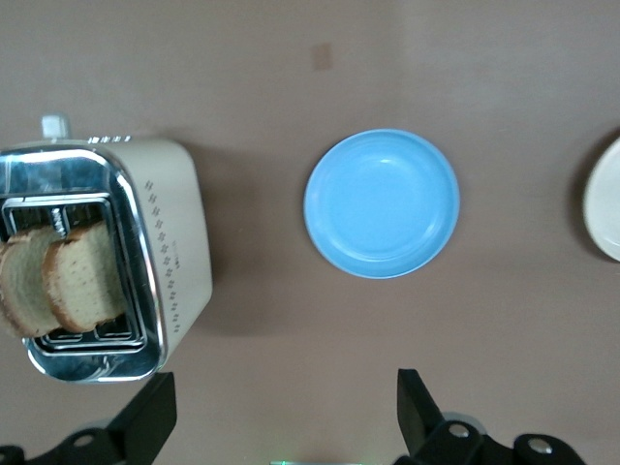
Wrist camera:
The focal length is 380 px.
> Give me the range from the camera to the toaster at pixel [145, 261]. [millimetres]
359mm or so.
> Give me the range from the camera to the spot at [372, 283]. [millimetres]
545mm or so.
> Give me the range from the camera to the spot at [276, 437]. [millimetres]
630mm or so.
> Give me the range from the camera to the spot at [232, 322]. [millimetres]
572mm or so.
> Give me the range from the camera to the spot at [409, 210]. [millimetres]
504mm or so.
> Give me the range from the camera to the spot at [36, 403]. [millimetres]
631mm or so.
